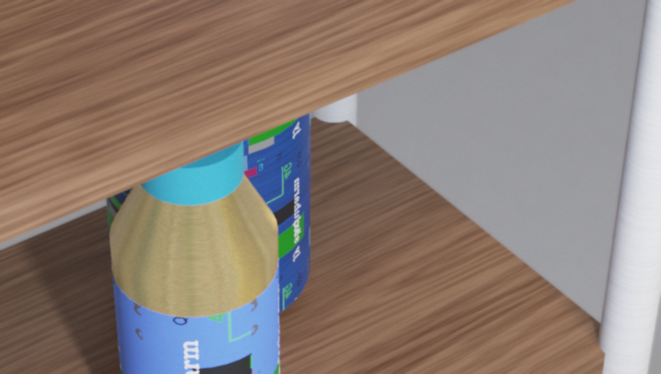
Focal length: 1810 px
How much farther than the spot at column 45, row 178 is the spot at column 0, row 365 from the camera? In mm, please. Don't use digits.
One hundred eighty-six millimetres.
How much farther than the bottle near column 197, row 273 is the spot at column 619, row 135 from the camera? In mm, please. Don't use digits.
One thousand nine hundred twenty-two millimetres.
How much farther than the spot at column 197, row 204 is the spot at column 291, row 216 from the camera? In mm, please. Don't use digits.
Eighty-seven millimetres.
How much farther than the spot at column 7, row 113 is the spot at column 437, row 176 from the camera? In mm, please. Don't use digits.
One thousand nine hundred twenty-four millimetres.
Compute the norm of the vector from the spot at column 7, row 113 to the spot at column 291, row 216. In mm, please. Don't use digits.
One hundred seventy-three millimetres.
